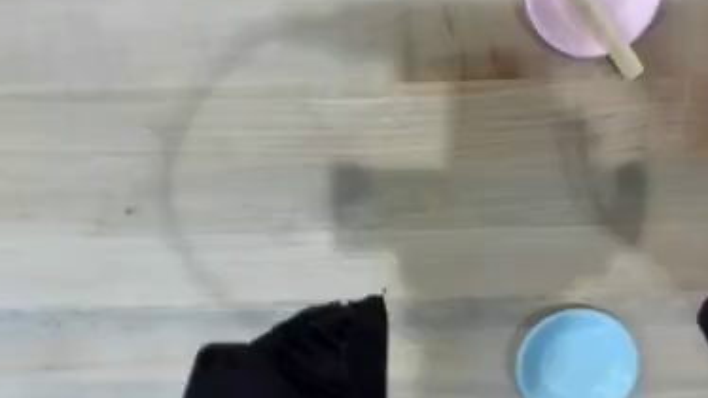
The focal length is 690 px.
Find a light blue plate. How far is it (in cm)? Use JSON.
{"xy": [576, 359], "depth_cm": 45.6}
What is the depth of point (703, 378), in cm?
46.3
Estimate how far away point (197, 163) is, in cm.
43.3
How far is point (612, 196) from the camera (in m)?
0.435
